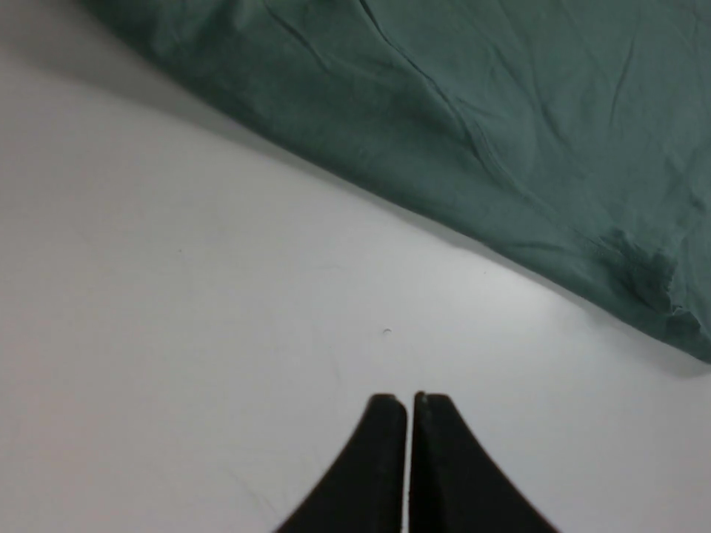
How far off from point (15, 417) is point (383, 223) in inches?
6.11

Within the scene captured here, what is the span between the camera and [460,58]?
32.9cm

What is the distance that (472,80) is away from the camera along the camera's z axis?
0.33 meters

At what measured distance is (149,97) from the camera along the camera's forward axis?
24.4 centimetres

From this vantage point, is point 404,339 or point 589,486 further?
point 589,486

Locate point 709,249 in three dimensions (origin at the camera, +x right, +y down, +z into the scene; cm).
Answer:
(23.9, -1.1, 44.0)

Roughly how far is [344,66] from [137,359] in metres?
0.15

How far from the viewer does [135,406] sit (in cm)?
22.7

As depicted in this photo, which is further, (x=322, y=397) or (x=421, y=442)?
(x=322, y=397)

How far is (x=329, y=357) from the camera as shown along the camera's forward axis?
26.8 centimetres

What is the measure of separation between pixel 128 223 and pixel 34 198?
2.9 cm

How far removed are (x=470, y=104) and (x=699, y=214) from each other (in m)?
0.21

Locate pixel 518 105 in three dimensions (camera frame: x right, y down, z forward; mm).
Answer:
(86, -85, 351)

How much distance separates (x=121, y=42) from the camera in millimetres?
242

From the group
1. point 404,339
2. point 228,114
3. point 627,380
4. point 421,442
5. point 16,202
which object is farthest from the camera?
point 627,380

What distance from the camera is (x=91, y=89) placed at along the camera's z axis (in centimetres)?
23.4

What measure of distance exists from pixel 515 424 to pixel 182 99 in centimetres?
20.7

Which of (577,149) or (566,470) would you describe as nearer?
(566,470)

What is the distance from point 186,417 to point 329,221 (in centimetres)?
9.5

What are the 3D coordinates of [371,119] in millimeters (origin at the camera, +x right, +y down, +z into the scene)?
(7, -64, 294)

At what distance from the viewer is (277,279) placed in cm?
26.1

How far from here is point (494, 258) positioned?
326 mm

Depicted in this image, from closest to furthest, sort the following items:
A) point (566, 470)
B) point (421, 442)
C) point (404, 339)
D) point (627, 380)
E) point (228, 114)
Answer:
point (421, 442) → point (228, 114) → point (404, 339) → point (566, 470) → point (627, 380)
